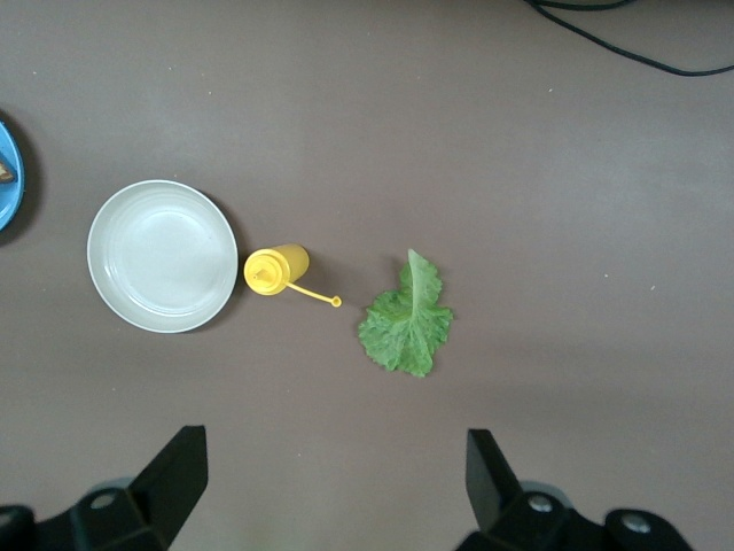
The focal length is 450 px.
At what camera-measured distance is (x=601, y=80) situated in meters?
0.551

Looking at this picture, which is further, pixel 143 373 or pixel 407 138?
pixel 143 373

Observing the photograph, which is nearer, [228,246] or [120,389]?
[228,246]

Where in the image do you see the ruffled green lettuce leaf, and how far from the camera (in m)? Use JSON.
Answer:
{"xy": [406, 317], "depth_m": 0.578}

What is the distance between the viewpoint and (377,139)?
56.8 cm

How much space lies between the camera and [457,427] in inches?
24.31

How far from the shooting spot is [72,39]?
1.836 feet

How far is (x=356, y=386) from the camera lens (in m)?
0.614

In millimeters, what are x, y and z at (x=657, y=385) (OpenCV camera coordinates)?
(394, 147, 602)

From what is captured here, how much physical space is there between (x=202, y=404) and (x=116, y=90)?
43.4cm

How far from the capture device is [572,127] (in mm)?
560

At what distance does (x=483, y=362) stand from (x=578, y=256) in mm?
188

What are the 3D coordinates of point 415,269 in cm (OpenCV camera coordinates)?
(5.8, -1.0, 56.1)

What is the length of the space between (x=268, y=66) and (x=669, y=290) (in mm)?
598

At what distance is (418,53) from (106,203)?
43.8 centimetres

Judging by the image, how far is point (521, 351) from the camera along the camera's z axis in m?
0.601

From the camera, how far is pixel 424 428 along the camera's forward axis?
2.031 ft
